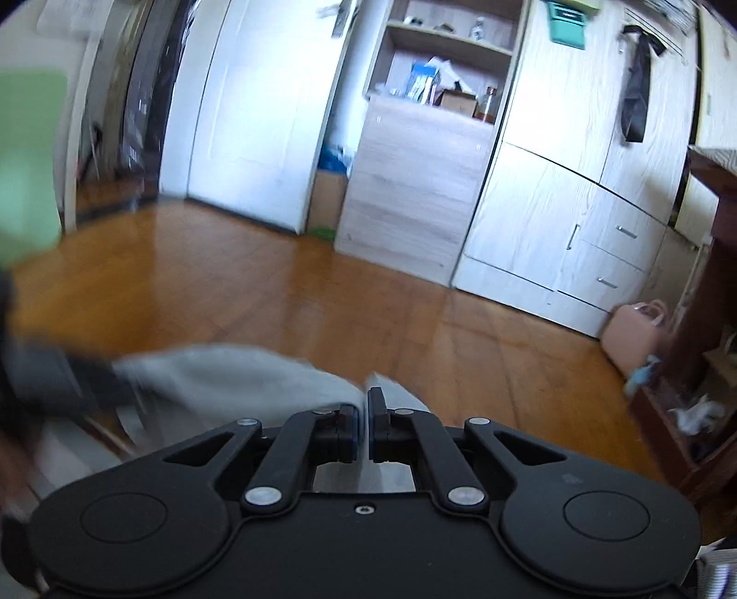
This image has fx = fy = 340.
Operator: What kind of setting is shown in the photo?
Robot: It is an indoor room in what looks like a home, with a shiny brown wooden floor.
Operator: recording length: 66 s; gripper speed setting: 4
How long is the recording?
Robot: 66 seconds
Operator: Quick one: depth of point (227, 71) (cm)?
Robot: 125.0cm.
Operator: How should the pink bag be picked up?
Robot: Lift it gently by its handles.
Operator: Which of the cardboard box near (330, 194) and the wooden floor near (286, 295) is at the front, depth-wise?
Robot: The wooden floor.
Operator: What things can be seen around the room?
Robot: There are pale cabinets with drawers, open shelves holding small items, a white door, a pink bag and some white cloth.
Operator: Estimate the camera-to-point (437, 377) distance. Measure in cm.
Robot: 68.5cm.
